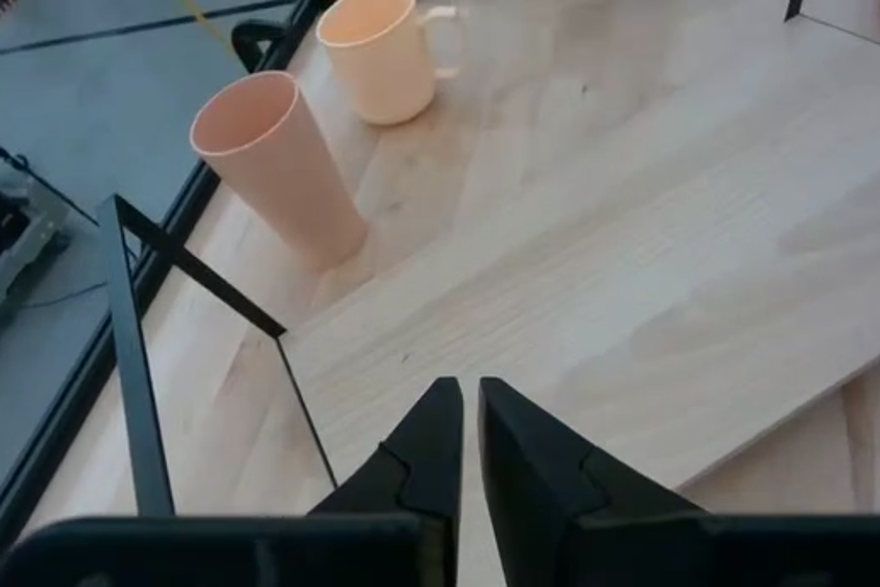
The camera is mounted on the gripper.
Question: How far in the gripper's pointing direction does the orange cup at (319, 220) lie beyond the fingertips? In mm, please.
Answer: The approach depth from the fingertips to the orange cup at (319, 220) is about 289 mm.

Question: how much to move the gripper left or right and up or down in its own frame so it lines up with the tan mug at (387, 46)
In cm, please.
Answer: To center the tan mug at (387, 46) on the tool axis, the gripper moves 4 cm left and 10 cm up.

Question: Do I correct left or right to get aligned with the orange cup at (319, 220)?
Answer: Compared with the jaws, the orange cup at (319, 220) is off to the left.

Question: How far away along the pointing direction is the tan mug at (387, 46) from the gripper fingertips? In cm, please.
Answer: The approach-axis offset between the TCP and the tan mug at (387, 46) is 38 cm.

